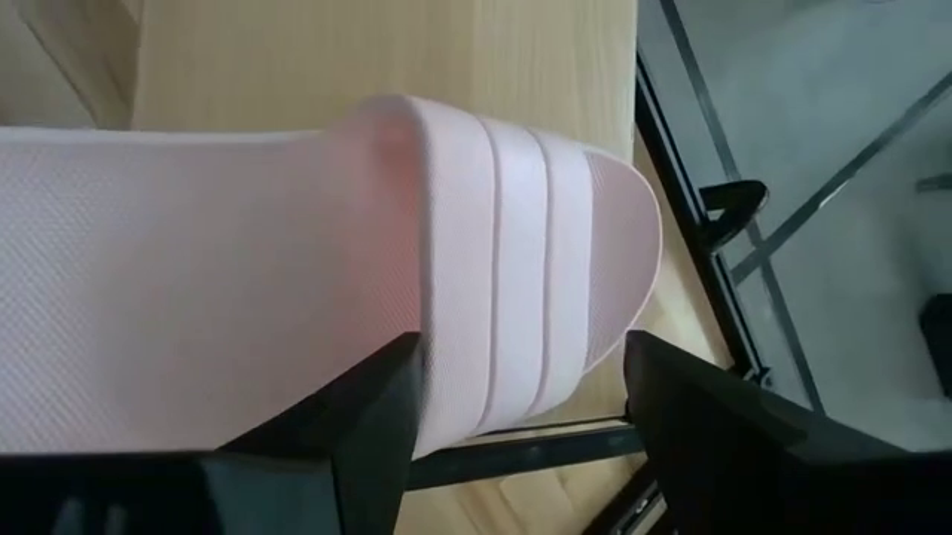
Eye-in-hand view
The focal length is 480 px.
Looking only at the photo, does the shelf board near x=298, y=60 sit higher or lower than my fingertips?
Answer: higher
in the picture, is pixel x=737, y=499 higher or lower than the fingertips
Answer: lower
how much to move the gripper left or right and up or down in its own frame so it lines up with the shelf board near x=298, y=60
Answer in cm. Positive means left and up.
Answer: (+7.3, +6.5)
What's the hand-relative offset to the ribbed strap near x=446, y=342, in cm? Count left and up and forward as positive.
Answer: (+1.9, +0.2, +0.0)
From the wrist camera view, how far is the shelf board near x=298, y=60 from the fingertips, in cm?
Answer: 12.5
